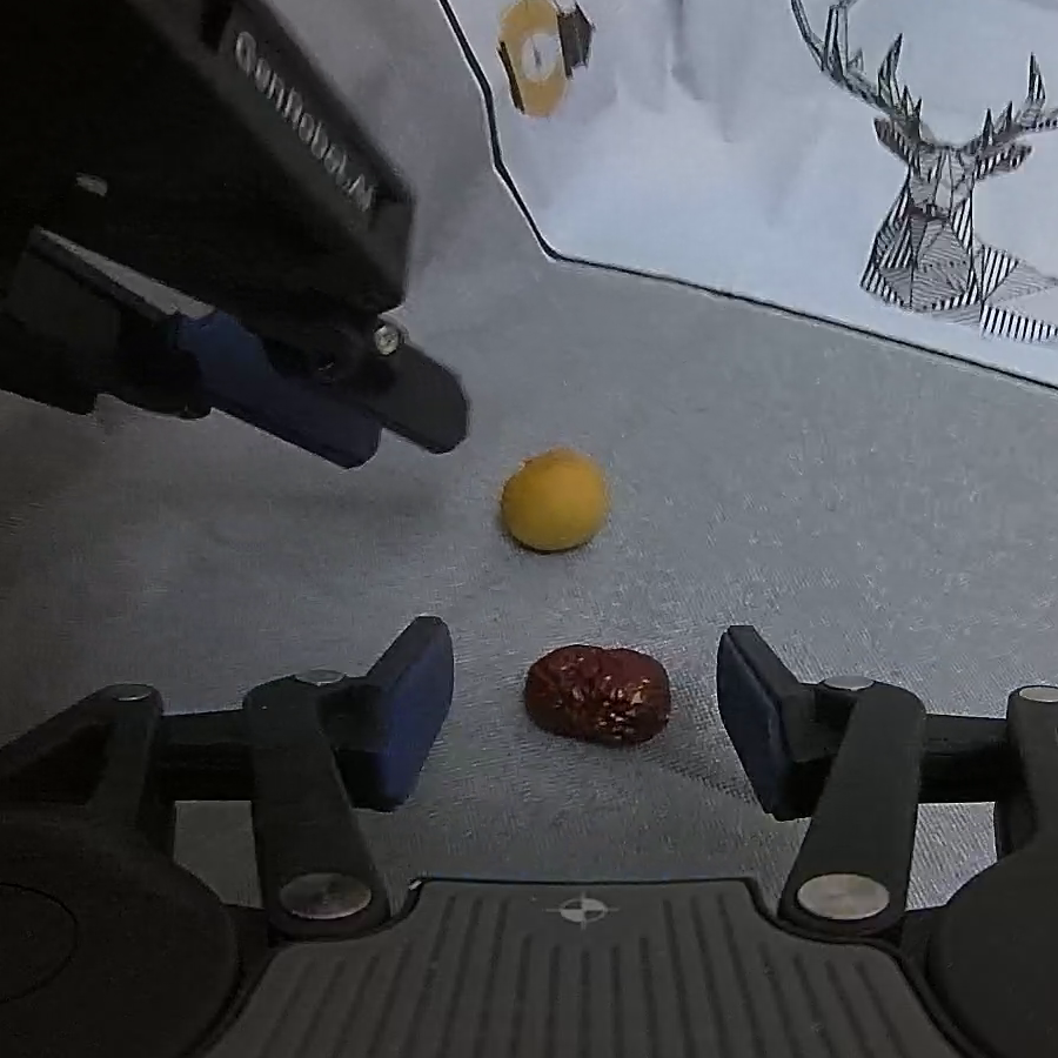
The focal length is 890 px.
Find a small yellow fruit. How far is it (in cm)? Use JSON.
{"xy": [550, 499], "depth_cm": 23.4}
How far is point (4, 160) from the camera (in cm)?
9.7
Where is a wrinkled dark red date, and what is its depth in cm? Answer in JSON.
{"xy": [596, 695], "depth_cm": 18.6}
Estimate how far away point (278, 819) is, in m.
0.068
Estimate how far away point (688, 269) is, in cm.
37.8
